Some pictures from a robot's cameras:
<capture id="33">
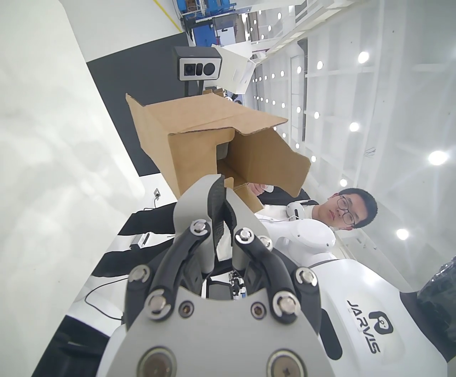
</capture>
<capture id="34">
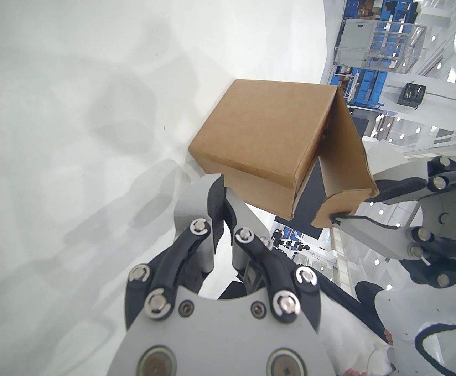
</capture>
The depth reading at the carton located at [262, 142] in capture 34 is 10.8 cm.
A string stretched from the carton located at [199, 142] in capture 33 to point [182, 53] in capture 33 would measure 17.1 cm.
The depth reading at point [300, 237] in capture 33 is 44.7 cm.
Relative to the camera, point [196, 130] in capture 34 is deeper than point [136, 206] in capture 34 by 2.3 cm.
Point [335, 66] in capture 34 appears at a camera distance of 497.7 cm.
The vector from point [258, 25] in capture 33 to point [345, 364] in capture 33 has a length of 843.5 cm.
